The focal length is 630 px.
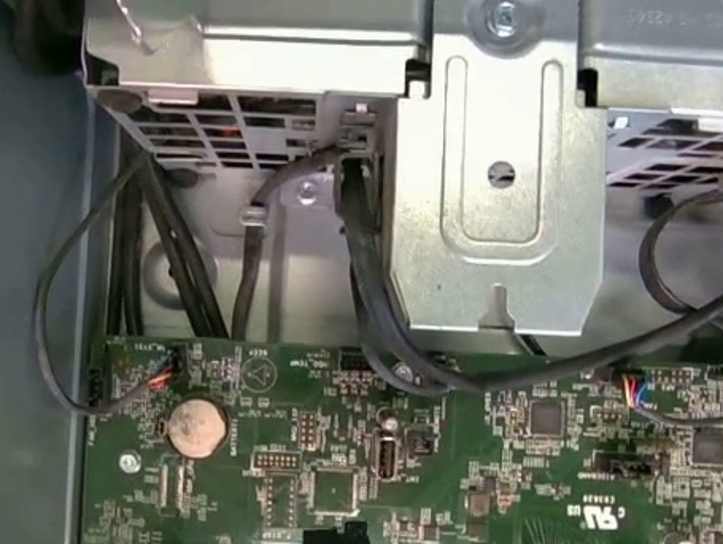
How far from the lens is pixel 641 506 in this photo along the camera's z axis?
0.229 meters

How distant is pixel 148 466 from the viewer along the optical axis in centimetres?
21.4

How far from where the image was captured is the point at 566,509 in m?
0.226

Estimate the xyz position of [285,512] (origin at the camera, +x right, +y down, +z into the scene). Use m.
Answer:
(-0.027, 0.085, 0.217)

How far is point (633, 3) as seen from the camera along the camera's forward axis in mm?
152

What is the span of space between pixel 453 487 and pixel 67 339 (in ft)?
0.464

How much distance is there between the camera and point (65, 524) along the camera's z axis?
202 mm

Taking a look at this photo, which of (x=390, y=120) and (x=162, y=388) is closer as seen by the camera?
(x=390, y=120)

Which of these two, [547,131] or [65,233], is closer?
[547,131]

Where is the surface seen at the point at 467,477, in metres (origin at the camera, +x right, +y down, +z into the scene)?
(0.037, 0.073, 0.224)

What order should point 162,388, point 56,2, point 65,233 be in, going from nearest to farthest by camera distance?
point 56,2 → point 65,233 → point 162,388

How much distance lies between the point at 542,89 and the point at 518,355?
10.7cm

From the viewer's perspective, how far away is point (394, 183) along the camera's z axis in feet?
0.476

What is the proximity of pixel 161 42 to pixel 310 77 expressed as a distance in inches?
1.35

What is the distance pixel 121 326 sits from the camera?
0.755 ft

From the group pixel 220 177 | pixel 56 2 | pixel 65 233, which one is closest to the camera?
pixel 56 2

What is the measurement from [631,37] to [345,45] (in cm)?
6.6

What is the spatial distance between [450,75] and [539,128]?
2.3 centimetres

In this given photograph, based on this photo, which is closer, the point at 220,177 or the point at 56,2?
the point at 56,2

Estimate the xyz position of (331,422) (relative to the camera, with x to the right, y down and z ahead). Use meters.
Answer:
(-0.011, 0.053, 0.221)

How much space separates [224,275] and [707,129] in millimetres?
159

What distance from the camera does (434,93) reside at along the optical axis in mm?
147

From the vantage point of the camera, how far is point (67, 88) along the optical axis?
0.630 feet
